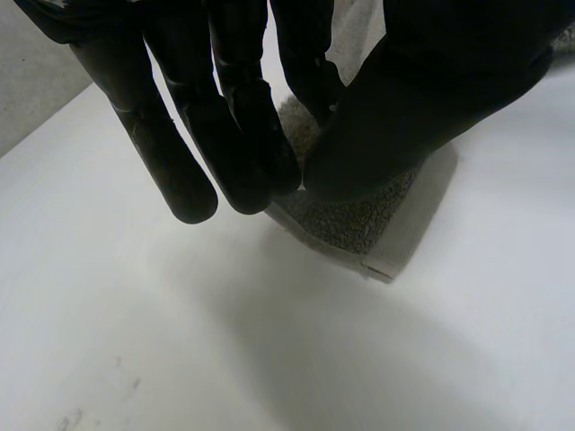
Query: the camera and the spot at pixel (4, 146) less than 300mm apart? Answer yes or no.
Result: No.
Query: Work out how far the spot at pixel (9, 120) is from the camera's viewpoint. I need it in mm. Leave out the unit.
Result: 590
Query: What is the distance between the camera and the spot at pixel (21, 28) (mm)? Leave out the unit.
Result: 566
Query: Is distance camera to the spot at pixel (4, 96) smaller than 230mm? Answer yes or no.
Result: No.
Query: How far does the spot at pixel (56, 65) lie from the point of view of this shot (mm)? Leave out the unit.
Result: 613
